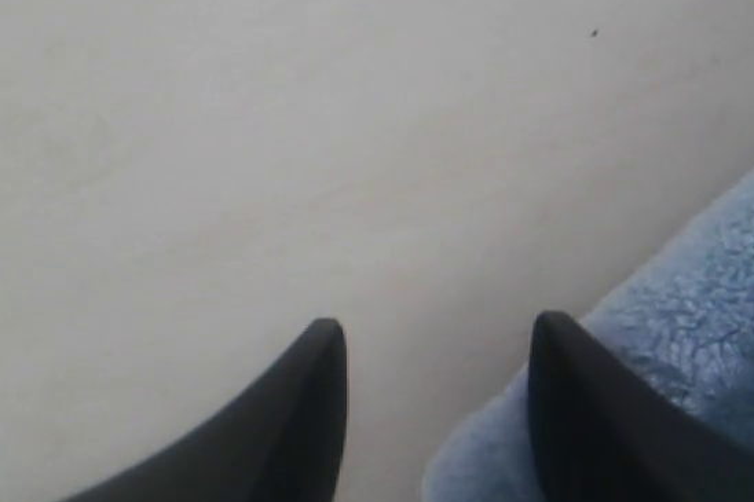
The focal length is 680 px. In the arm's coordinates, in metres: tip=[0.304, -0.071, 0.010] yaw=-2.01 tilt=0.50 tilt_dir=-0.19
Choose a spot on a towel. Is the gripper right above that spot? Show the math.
Towel: pixel (750, 321)
Where the gripper would land: (458, 382)
Offset right in the picture ≈ 0.051 m
Offset up in the picture ≈ 0.013 m
Picture right, in the arm's axes = (cos(yaw), sin(yaw)) = (cos(-2.01), sin(-2.01)) = (-0.425, -0.905)
Picture up, in the arm's axes = (-sin(yaw), cos(yaw)) = (0.905, -0.425)
Move = offset right × picture right + offset up × picture up = 0.051 × (-0.425, -0.905) + 0.013 × (0.905, -0.425) = (-0.010, -0.052) m
Goal = tip + move = (0.304, -0.071) + (-0.010, -0.052) = (0.294, -0.123) m
Length of the move = √((-0.010)² + (-0.052)²) = 0.053 m
Lined up (within 0.02 m)? 0.053 ≥ 0.02, so no
